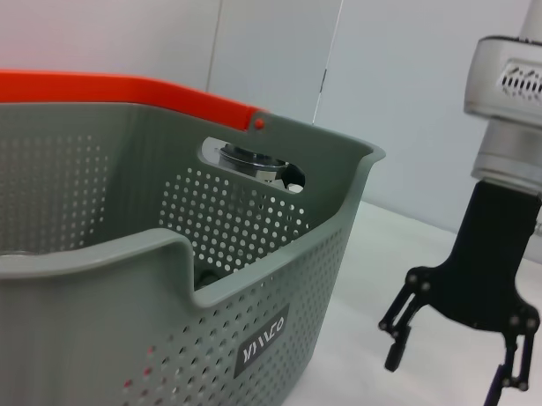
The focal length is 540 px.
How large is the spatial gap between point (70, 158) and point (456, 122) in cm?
64.1

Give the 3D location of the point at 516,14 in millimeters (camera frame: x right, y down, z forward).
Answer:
(367, -282, 815)

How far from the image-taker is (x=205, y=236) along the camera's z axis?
1.710 ft

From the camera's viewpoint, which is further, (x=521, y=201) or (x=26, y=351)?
(x=521, y=201)

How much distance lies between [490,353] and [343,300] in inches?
6.08

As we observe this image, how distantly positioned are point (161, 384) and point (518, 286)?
2.108ft

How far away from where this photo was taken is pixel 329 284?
0.401m

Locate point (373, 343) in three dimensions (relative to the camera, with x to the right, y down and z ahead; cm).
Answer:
(9.7, 13.5, 51.4)

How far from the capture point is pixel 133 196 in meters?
0.522

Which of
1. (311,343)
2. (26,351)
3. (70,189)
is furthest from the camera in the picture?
(70,189)

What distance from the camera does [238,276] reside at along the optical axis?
0.242 metres

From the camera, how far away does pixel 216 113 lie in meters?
0.490

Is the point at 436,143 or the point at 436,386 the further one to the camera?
the point at 436,143

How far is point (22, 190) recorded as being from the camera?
0.428 metres

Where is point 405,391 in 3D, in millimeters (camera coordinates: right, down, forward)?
(113, 159, 454)

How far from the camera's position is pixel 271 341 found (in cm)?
31.0

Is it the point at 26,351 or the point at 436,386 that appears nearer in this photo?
the point at 26,351

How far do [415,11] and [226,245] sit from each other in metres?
0.581

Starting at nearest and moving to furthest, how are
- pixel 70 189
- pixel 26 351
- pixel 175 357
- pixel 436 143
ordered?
pixel 26 351, pixel 175 357, pixel 70 189, pixel 436 143

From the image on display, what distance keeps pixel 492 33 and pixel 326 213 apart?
1.800ft

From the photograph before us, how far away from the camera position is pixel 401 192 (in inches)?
37.29

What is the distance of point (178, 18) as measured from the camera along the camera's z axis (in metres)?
0.580

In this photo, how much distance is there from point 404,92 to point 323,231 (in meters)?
0.653
